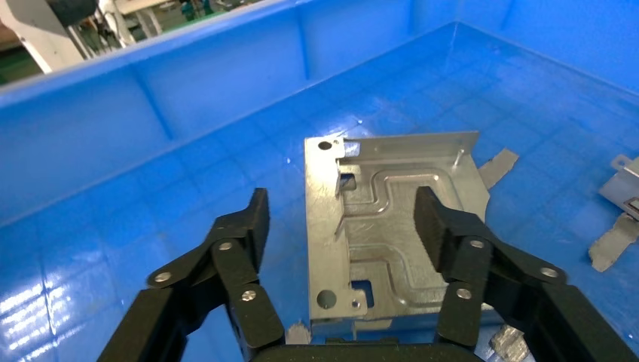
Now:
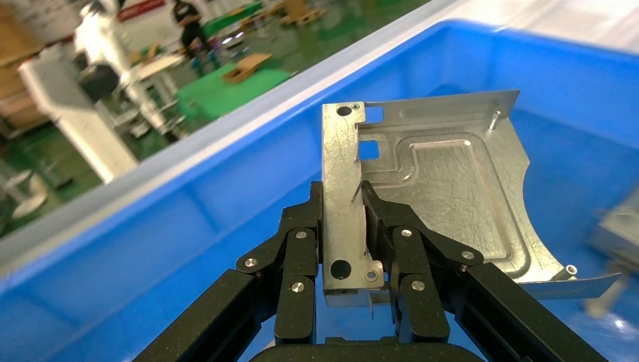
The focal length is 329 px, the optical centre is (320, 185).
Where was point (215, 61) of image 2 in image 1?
[208, 8]
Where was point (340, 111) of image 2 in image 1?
moved
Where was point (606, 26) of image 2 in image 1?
out of view
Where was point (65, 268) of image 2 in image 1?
out of view
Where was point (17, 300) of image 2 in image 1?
out of view
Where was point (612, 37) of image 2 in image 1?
out of view
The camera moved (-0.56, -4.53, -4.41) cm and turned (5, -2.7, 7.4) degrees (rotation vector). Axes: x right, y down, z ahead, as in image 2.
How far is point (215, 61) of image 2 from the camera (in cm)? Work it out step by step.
In image 1: (208, 8)
Lens distortion: small
Without the rotation = (208, 8) rotated by (-5, 2.7, -7.4) degrees = (210, 60)
Disparity in x = 210 - 215 = -5 px, too small to triangulate
Depth by eye ≈ 377.5 cm
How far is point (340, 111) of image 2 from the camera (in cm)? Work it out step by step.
In image 1: it moved, so can't triangulate
Depth by eye ≈ 19.7 cm
